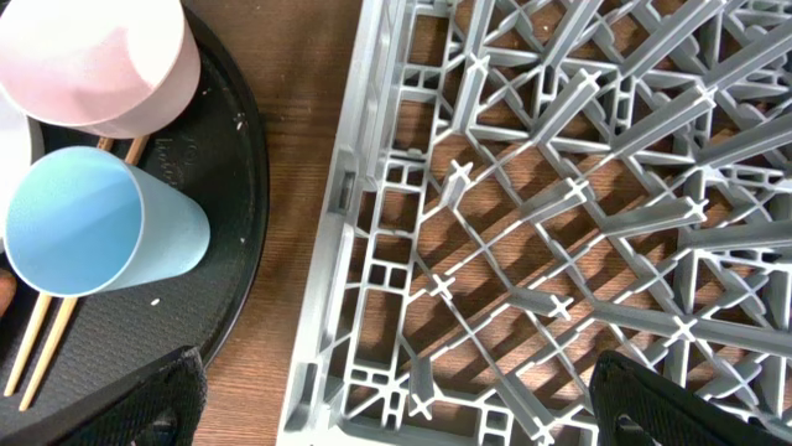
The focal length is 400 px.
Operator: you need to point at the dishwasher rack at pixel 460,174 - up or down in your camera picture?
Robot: Up.
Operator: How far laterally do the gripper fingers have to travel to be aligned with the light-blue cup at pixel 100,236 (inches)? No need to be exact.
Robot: 7 in left.
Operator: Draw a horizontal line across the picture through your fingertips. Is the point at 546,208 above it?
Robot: Yes.
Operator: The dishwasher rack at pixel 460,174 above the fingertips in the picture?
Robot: Yes.
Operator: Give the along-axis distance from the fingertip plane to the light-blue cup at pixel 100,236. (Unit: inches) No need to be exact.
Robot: ~6 in.
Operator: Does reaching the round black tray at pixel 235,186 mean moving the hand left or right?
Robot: Left.
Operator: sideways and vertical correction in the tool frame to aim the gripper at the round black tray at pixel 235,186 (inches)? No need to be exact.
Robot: 4 in left, 1 in down.
